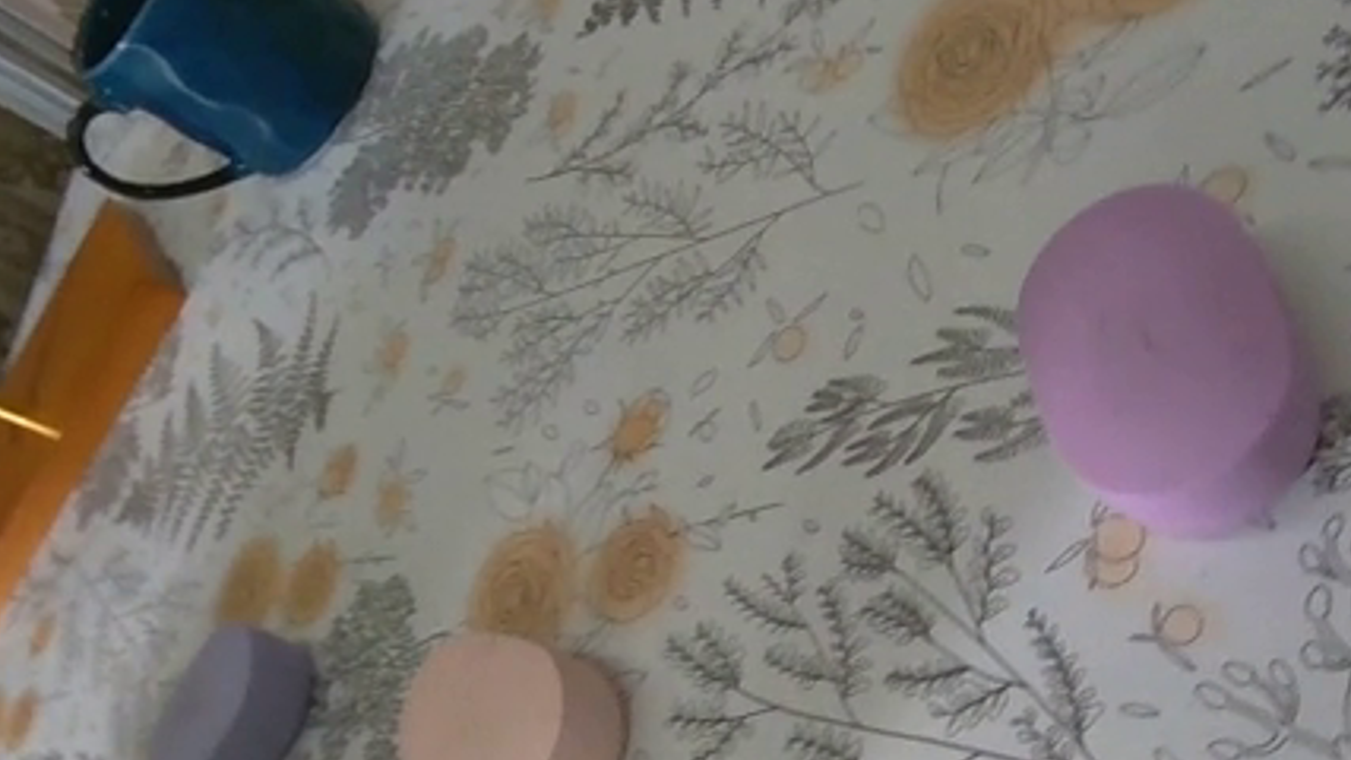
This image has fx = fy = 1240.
1. Which side edge, left or right, would the purple case @ x=1165, y=397 leave the frame through if it took the shortest horizontal path out?
right
2. If someone looks at this photo as it is, which side, right or left, should they search for the lavender case @ x=232, y=714?
left
